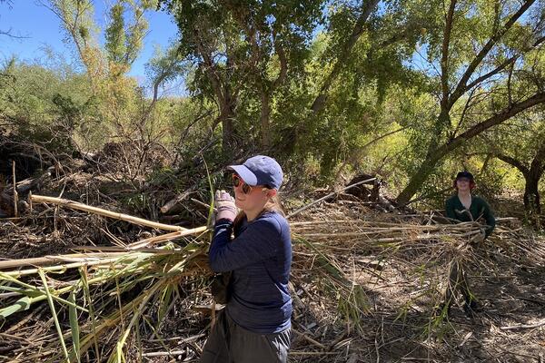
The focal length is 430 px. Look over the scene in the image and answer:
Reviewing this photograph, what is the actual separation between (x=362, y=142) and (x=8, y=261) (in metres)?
7.22

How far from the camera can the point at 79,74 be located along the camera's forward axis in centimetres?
2125

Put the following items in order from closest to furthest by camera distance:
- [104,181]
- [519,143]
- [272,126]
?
[104,181], [272,126], [519,143]

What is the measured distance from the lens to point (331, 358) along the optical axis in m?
2.85

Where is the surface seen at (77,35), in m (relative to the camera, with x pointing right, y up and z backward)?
(-10.57, 7.91, -23.56)

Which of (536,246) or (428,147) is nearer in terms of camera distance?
(536,246)

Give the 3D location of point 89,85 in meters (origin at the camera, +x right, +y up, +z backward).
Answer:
(-8.41, 4.40, -19.95)

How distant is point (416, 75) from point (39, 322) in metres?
7.24

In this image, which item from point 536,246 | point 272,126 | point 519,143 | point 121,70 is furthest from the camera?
point 121,70

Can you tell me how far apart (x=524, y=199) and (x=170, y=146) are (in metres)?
7.66

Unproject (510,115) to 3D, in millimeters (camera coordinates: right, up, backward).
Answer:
(4406, 1217, -8023)

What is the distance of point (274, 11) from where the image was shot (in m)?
5.98

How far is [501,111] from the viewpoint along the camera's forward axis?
319 inches

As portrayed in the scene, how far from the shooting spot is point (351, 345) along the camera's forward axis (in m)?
2.97

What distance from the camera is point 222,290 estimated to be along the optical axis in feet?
5.93

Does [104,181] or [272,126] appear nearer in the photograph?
[104,181]

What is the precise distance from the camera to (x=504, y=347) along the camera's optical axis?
3143mm

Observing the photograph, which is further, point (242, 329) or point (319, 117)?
point (319, 117)

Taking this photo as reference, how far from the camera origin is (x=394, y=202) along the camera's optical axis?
6324 mm

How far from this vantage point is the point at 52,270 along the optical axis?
5.49ft

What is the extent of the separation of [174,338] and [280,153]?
3.57 metres

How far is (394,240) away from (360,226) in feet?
0.83

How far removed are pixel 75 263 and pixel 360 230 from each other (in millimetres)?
1826
